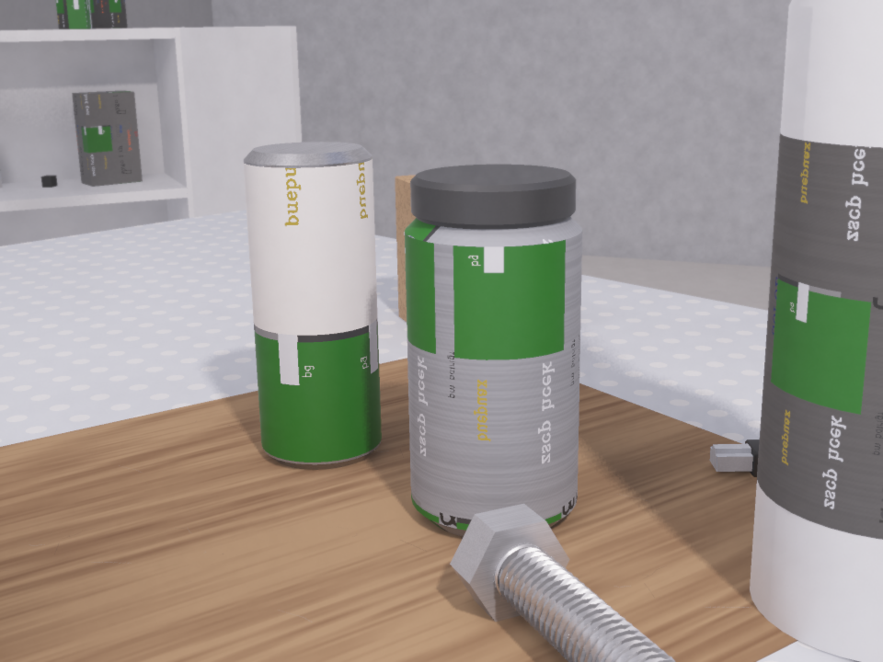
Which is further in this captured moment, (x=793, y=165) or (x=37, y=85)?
(x=37, y=85)

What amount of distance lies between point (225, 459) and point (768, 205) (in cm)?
359.4

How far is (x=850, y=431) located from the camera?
12.13 inches

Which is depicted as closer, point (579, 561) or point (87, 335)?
point (579, 561)

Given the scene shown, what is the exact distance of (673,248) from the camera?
13.066 ft

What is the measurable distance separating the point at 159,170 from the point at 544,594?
1.99m

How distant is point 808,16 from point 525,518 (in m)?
0.17

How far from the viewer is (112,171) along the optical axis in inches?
79.68

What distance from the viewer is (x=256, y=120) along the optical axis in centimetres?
185.2

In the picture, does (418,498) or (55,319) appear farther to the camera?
(55,319)

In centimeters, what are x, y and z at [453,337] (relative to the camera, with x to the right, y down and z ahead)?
(0.4, 0.2, 37.9)

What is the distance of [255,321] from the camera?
463mm

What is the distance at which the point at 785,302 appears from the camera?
1.053 feet

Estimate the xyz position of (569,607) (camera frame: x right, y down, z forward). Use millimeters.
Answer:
(36, 79, 312)

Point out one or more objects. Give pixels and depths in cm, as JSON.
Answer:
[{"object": "jar", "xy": [493, 341], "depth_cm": 37.5}]

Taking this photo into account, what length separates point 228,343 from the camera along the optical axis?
2.160 feet

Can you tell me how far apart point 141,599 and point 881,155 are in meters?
0.27

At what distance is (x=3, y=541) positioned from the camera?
1.339ft
